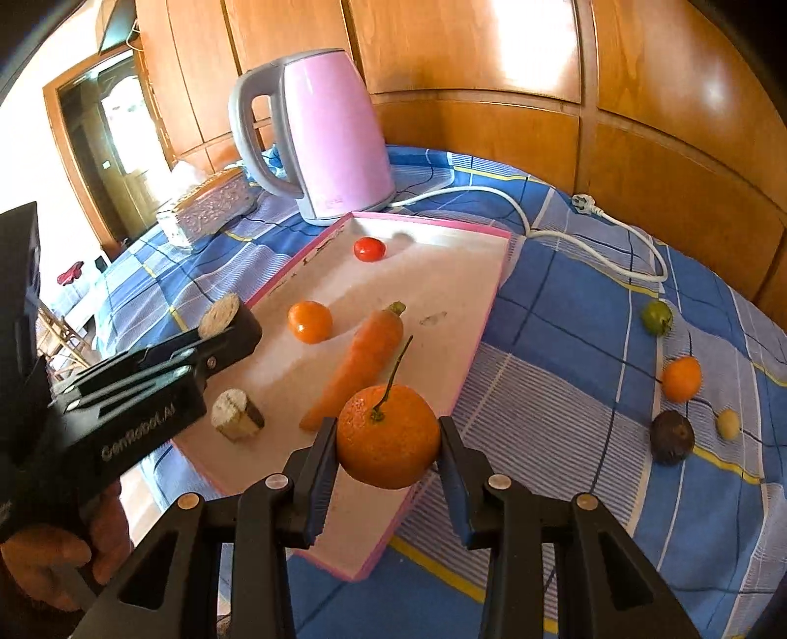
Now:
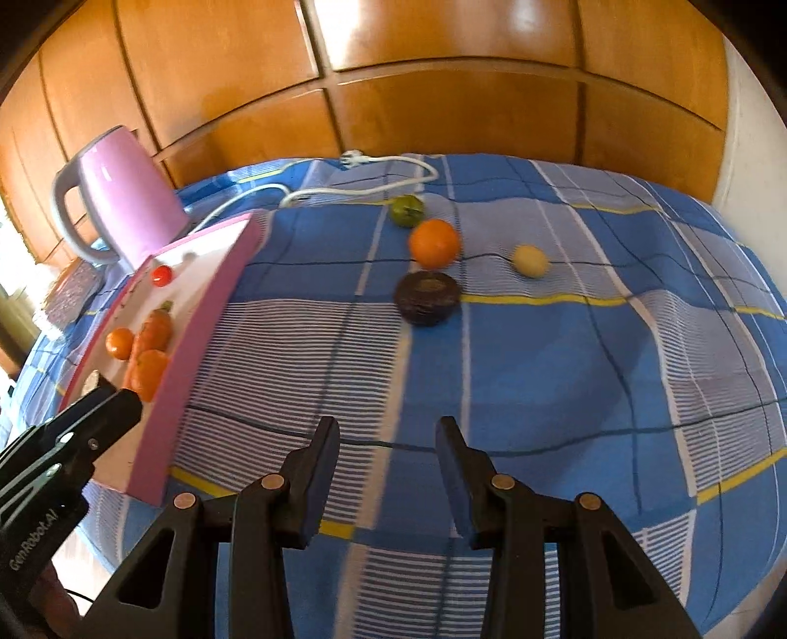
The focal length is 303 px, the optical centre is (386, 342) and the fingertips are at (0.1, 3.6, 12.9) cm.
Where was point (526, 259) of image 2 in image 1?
[729, 423]
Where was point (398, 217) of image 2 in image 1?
[652, 323]
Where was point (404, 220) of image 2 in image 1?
[655, 328]
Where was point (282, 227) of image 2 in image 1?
[532, 265]
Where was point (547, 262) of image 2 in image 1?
[737, 429]
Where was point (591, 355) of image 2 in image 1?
[729, 525]
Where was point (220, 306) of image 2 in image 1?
[478, 346]
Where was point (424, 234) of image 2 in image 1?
[682, 368]
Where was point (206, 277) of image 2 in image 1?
[439, 283]
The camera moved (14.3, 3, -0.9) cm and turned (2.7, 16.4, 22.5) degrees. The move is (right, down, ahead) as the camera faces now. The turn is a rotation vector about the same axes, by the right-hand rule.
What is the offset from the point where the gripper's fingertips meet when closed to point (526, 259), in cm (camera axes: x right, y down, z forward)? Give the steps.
Same point in image 1: (729, 423)
Lens distortion: too large to triangulate
Depth by eye ≈ 19.8 cm
Right of the camera ≈ 10.1 cm
Down from the camera ≈ -6.1 cm
From the fingertips = (right, down, depth) − fingertips = (10.1, -6.1, 19.8) − (0.1, 3.6, 12.9) = (10.0, -9.7, 6.9) cm
Between the fingers? no
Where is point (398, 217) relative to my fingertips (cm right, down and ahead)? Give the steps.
Same point in image 1: (652, 323)
Lens distortion: too large to triangulate
Depth by eye ≈ 26.3 cm
Right of the camera ≈ 1.1 cm
Down from the camera ≈ -11.6 cm
From the fingertips = (right, down, depth) − fingertips = (1.1, -11.6, 26.3) − (0.1, 3.6, 12.9) = (1.0, -15.2, 13.4) cm
Between the fingers? no
